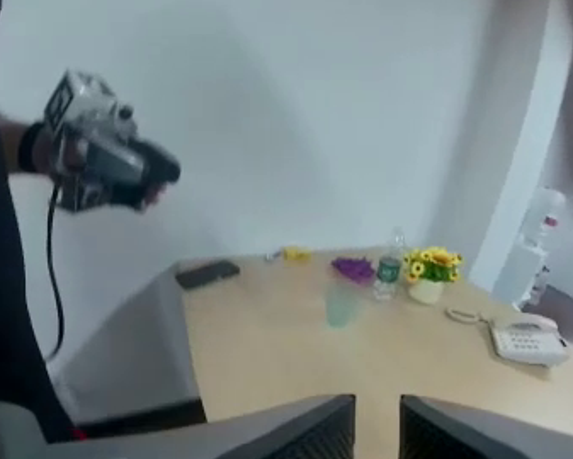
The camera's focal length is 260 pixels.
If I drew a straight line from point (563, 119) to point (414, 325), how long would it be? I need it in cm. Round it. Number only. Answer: 319
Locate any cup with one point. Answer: (344, 305)
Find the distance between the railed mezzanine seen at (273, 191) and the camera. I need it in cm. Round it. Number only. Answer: Not in the image
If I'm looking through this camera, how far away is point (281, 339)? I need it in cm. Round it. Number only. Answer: 52
